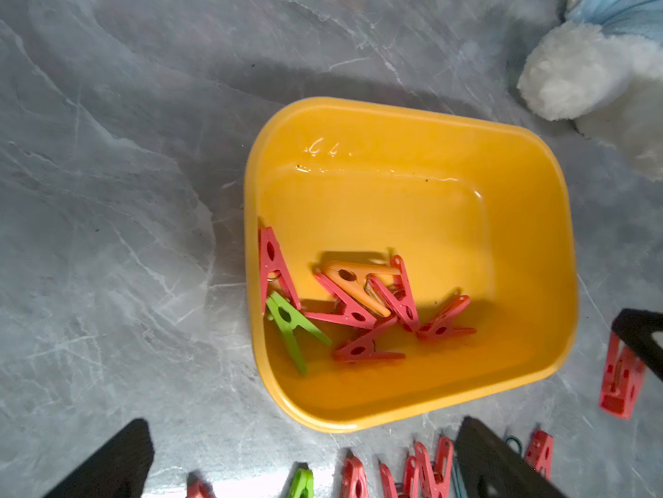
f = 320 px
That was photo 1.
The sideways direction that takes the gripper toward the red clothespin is right.
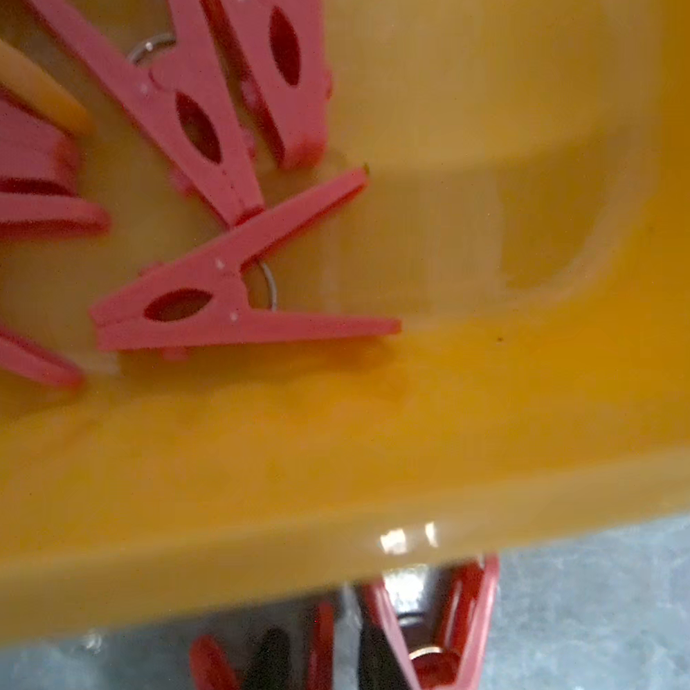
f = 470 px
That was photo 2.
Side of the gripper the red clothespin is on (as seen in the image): left
